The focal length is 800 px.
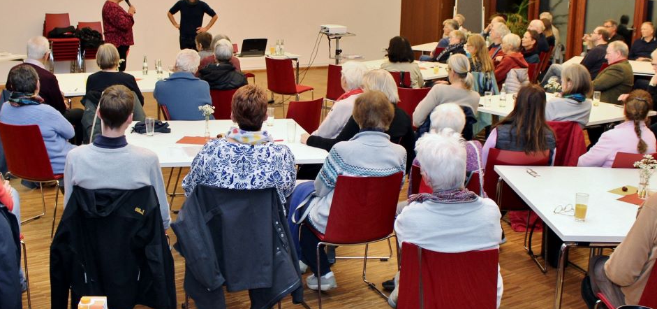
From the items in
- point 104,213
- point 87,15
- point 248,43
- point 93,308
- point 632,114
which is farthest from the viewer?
point 87,15

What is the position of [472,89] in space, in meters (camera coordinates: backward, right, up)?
(-7.00, 1.26, 0.57)

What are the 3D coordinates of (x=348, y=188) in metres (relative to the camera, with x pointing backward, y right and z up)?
(-4.08, 0.10, -0.17)

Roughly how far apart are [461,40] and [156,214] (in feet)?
21.7

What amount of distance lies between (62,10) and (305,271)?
877cm

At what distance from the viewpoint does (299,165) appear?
18.4ft

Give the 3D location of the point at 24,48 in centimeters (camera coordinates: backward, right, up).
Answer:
(-1194, -457, 159)

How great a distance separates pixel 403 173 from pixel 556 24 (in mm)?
10624

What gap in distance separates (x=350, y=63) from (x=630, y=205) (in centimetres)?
263

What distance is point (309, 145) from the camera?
17.3 ft

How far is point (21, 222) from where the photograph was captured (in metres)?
5.84

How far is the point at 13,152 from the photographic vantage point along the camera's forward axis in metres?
5.30

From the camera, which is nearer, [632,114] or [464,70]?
[632,114]

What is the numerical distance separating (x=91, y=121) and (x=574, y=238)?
4032 mm

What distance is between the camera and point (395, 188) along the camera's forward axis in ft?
13.8

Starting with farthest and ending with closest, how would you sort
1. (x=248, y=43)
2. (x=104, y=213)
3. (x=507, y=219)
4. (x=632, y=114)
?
(x=248, y=43)
(x=507, y=219)
(x=632, y=114)
(x=104, y=213)

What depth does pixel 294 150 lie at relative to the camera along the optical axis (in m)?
5.06

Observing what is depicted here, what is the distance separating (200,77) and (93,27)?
5863mm

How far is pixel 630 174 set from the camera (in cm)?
483

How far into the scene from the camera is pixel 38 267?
5.02m

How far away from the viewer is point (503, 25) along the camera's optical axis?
1026 centimetres

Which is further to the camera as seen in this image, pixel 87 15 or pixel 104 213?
pixel 87 15

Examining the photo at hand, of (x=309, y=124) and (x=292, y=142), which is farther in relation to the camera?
(x=309, y=124)
